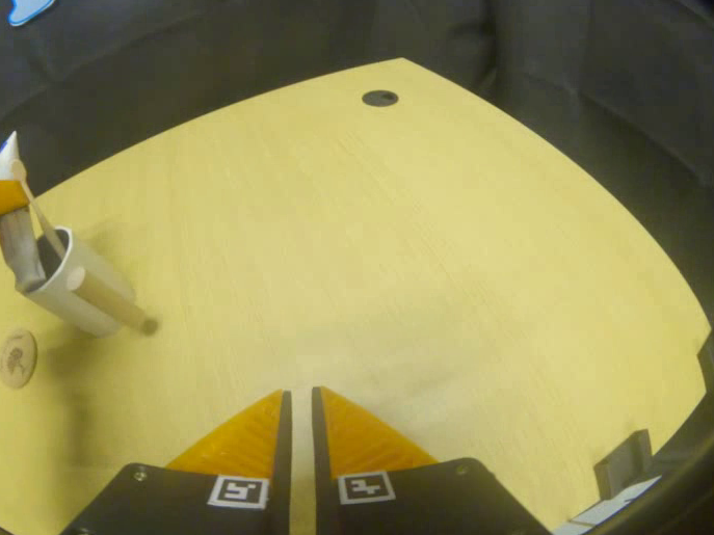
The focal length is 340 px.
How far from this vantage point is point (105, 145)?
45.1 cm

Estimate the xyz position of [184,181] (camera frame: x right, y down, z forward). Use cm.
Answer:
(-20.2, -12.0, 36.2)

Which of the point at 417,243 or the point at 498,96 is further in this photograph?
the point at 498,96

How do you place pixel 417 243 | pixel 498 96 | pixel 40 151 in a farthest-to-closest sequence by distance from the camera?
pixel 498 96 > pixel 40 151 > pixel 417 243

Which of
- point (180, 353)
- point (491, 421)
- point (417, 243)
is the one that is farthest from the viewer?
point (417, 243)

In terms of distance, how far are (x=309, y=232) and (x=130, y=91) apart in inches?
17.35

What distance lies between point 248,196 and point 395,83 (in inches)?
13.57

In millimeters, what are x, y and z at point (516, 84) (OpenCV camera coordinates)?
(340, -399, 541)

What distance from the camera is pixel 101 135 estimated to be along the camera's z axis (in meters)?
0.432

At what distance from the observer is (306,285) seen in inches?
10.46

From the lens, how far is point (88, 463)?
16.2 cm

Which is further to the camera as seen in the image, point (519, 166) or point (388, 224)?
point (519, 166)

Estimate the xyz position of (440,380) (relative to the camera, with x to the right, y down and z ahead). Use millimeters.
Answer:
(59, 85, 215)

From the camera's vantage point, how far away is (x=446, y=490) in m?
0.068

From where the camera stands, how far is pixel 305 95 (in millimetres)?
476

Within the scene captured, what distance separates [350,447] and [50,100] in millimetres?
668

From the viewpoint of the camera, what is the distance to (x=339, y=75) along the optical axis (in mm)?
518

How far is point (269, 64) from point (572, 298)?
57.0 centimetres

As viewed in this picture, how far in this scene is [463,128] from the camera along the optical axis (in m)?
0.390

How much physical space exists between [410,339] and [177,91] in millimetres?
545

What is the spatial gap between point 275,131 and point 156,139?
21.4 cm

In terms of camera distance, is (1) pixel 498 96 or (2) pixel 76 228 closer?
(2) pixel 76 228

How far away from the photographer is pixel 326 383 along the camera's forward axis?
8.51 inches
